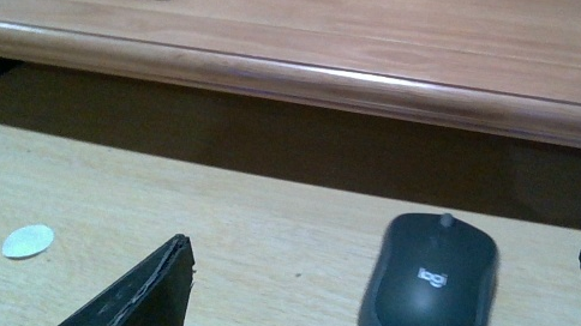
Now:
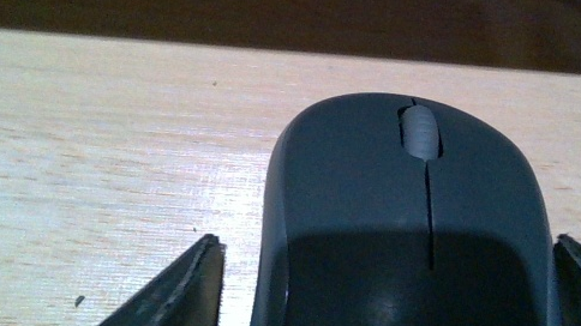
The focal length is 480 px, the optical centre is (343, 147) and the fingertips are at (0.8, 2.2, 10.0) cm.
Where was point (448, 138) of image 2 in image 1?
[453, 224]
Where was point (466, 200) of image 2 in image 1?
[459, 237]
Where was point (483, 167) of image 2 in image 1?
[468, 232]
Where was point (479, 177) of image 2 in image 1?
[466, 234]
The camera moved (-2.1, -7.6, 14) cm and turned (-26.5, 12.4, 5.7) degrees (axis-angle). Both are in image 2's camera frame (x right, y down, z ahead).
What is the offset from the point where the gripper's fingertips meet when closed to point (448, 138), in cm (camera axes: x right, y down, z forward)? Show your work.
In image 1: (453, 224)
Lens distortion: small
Without the rotation = (453, 224) rotated by (26.5, -12.4, -5.7) degrees = (343, -9)
Shift in y = -9 − 138 = -147 px
Pixels from centre = -9 − 147 = -156 px
Depth = (focal length × move down − pixels from centre × move ahead) / shift = (480 × (-7.6) − (-156) × 14) / (-147) = (-3648 − (-2184)) / (-147) = -1464 / (-147) = 10.0 cm
Right of the camera = (x − centre x) × depth / focal length = (448 − 343) × 10.0 / 480 = 2.2 cm
Down from the camera = (y − centre y) × depth / focal length = (138 − 147) × 10.0 / 480 = -0.2 cm
From the fingertips = (right, down, depth) − fingertips = (2.2, -0.2, 10.0) − (0.8, 2.2, 10.0) = (1.4, -2.4, 0.0) cm
Is that point where the fingertips would close? no
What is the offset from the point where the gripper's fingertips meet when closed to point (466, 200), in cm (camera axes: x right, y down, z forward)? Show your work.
In image 1: (459, 237)
Lens distortion: small
Without the rotation = (459, 237) rotated by (26.5, -12.4, -5.7) degrees = (350, 4)
Shift in y = 4 − 200 = -196 px
Pixels from centre = 4 − 147 = -143 px
Depth = (focal length × move down − pixels from centre × move ahead) / shift = (480 × (-7.6) − (-143) × 14) / (-196) = (-3648 − (-2002)) / (-196) = -1646 / (-196) = 8.4 cm
Right of the camera = (x − centre x) × depth / focal length = (466 − 343) × 8.4 / 480 = 2.2 cm
Down from the camera = (y − centre y) × depth / focal length = (200 − 147) × 8.4 / 480 = 0.9 cm
From the fingertips = (right, down, depth) − fingertips = (2.2, 0.9, 8.4) − (0.8, 2.2, 10.0) = (1.4, -1.3, -1.6) cm
Is that point where the fingertips would close? no
